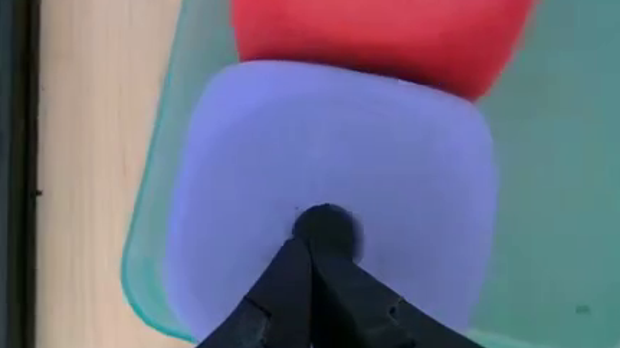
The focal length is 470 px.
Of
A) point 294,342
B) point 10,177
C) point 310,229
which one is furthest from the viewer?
point 10,177

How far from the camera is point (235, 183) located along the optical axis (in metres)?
0.11

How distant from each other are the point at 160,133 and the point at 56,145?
0.162 feet

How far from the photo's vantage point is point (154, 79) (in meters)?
0.20

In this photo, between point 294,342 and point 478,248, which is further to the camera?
point 478,248

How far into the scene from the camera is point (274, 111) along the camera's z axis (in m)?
0.11

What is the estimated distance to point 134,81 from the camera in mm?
201

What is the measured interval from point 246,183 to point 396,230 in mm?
35

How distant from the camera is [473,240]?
0.361 ft

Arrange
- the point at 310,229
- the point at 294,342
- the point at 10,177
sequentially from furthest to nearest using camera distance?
the point at 10,177
the point at 310,229
the point at 294,342

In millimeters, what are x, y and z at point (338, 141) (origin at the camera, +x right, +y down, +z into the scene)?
(6, -7, 106)

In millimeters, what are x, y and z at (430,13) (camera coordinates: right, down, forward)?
(28, -37, 111)

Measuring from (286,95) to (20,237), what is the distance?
15.4 centimetres

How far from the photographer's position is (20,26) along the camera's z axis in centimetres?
19.8

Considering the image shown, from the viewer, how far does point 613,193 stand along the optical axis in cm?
19.2

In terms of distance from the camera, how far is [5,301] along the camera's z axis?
0.18m

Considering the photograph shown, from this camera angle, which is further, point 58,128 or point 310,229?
point 58,128

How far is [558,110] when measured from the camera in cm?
19.5

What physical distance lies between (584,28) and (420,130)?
0.437 feet

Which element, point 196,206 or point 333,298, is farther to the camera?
point 196,206

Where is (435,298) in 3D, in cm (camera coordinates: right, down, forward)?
(2.8, 2.8, 10.8)

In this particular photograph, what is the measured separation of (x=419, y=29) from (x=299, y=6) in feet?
0.09

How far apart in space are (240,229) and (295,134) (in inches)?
0.97
